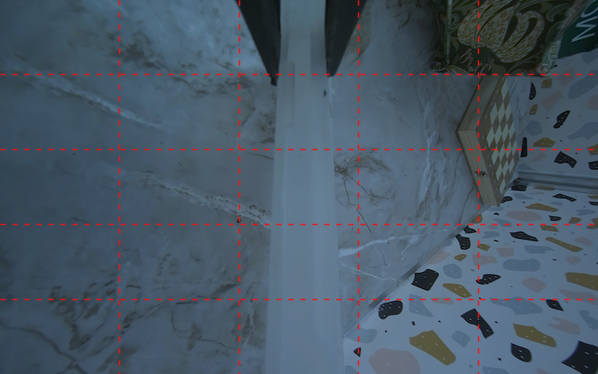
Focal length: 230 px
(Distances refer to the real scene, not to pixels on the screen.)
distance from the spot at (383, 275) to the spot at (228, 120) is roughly 30 cm
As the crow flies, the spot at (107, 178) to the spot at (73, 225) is 3 cm.
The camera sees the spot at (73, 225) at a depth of 14 cm.
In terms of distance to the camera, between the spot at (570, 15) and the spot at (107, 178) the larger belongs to the spot at (570, 15).
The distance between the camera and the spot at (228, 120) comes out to 18 cm.
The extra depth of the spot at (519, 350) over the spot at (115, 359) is 12 cm.
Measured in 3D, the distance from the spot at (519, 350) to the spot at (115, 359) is 44 cm.
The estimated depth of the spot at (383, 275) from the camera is 34 cm.
